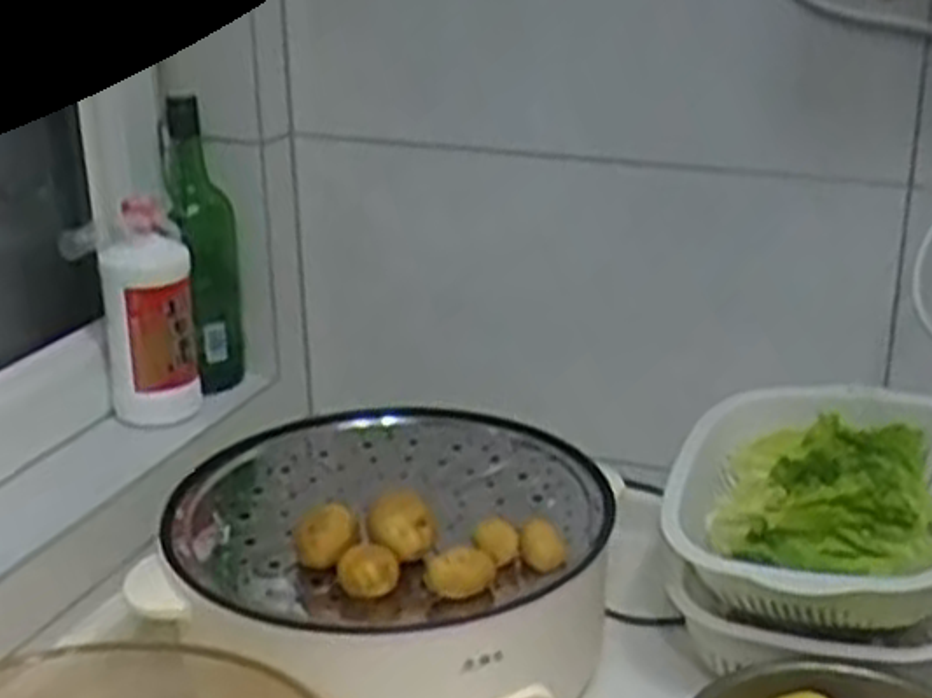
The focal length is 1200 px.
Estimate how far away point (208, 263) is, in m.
1.10
